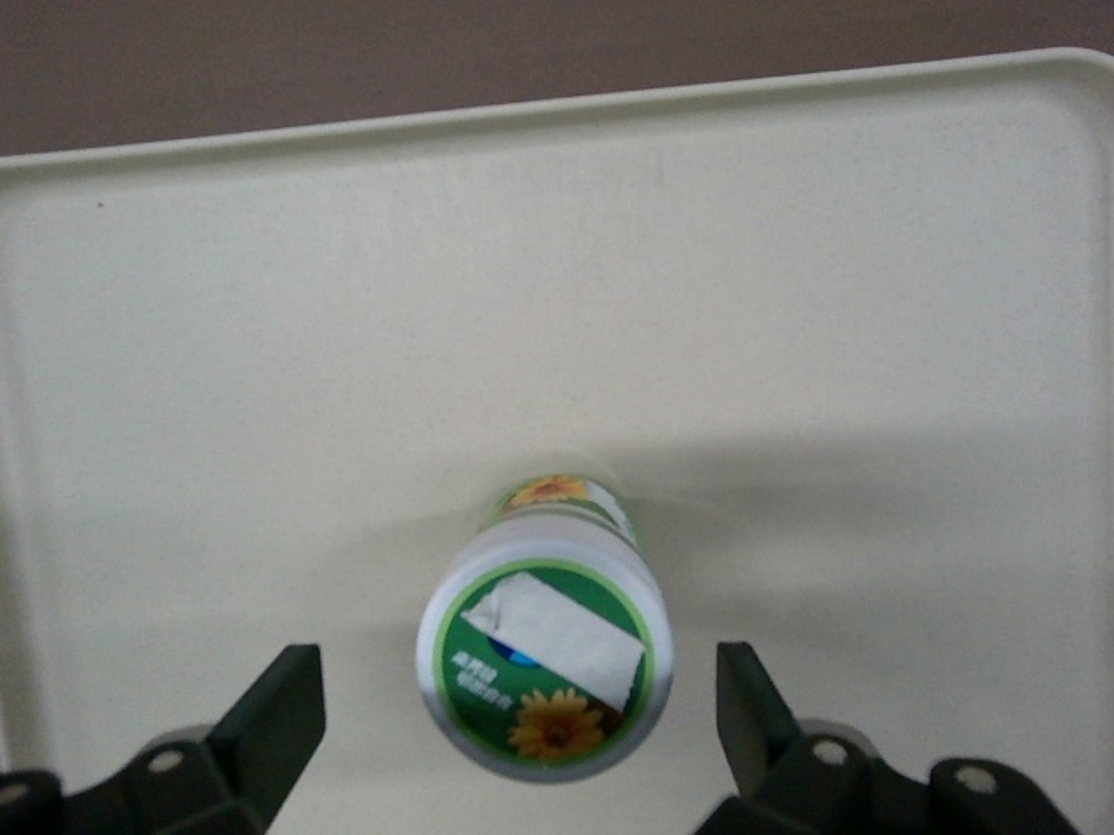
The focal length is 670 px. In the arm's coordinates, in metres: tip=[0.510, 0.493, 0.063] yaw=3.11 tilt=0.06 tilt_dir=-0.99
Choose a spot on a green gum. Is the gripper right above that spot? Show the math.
Green gum: at (543, 670)
Spot straight below the gripper: (523, 648)
Gap right in the picture ~ 0.006 m
Gap up in the picture ~ 0.001 m
Picture right, in the arm's axes = (cos(yaw), sin(yaw)) = (cos(3.11), sin(3.11)) = (-1.000, 0.032)
Picture up, in the arm's axes = (-sin(yaw), cos(yaw)) = (-0.032, -1.000)
Move = gap right * picture right + gap up * picture up = 0.006 * (-1.000, 0.032) + 0.001 * (-0.032, -1.000) = (-0.006, -0.001) m
New position = tip + move = (0.510, 0.493) + (-0.006, -0.001) = (0.504, 0.492) m
Length of the move = sqrt((-0.006)**2 + (-0.001)**2) = 0.006 m
Lined up (within 0.02 m)? 0.006 < 0.02, so yes
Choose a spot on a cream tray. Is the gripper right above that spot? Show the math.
Cream tray: at (905, 313)
Spot straight below the gripper: (523, 648)
Gap right in the picture ~ 0.117 m
Gap up in the picture ~ 0.080 m
Picture right, in the arm's axes = (cos(yaw), sin(yaw)) = (cos(3.11), sin(3.11)) = (-1.000, 0.032)
Picture up, in the arm's axes = (-sin(yaw), cos(yaw)) = (-0.032, -1.000)
Move = gap right * picture right + gap up * picture up = 0.117 * (-1.000, 0.032) + 0.080 * (-0.032, -1.000) = (-0.120, -0.076) m
New position = tip + move = (0.510, 0.493) + (-0.120, -0.076) = (0.390, 0.417) m
Length of the move = sqrt((-0.120)**2 + (-0.076)**2) = 0.142 m
Lined up (within 0.02 m)? 0.142 >= 0.02, so no
